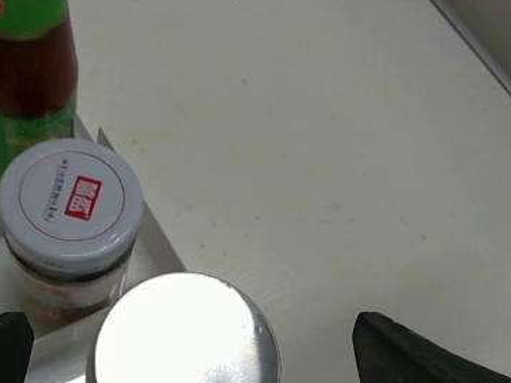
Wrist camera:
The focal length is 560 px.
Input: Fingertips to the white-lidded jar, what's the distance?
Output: About 11 centimetres.
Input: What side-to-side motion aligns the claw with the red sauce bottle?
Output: Left 7 centimetres.
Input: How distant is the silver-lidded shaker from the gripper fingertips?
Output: About 2 centimetres.
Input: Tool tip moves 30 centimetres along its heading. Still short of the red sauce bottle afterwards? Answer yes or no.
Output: No.
